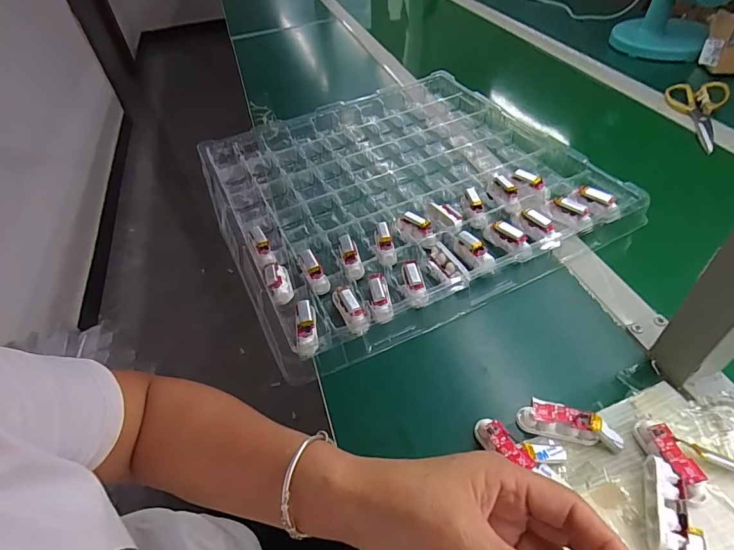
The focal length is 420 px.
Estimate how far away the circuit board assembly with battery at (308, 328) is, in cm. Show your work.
Opposite edges: (306, 299), (307, 357)
Actual size ≈ 5.9 cm
Size in pixels = sqrt((307 - 306)^2 + (357 - 299)^2) = 58 px
Distance = focal length * actual size / size in pixels = 420 * 5.9 / 58 = 42.7 cm
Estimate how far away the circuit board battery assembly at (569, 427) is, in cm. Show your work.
Opposite edges: (515, 413), (623, 440)
Actual size ≈ 9.0 cm
Size in pixels = sqrt((623 - 515)^2 + (440 - 413)^2) = 111 px
Distance = focal length * actual size / size in pixels = 420 * 9.0 / 111 = 34.1 cm
